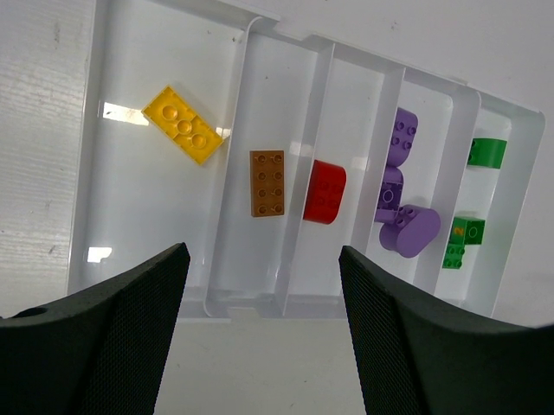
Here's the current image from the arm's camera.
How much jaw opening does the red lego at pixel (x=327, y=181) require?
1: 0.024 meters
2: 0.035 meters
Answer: 2: 0.035 meters
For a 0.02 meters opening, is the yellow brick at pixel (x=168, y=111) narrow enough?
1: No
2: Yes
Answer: 1: No
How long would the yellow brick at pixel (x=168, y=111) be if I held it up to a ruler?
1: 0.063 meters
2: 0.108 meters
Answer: 1: 0.063 meters
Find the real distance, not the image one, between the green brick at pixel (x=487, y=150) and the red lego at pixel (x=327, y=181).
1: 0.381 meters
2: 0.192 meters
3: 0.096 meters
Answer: 2: 0.192 meters
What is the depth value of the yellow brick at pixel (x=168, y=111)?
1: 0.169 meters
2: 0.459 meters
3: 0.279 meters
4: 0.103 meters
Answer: 3: 0.279 meters
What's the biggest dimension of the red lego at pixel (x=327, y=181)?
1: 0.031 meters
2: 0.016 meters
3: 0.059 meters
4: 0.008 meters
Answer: 3: 0.059 meters
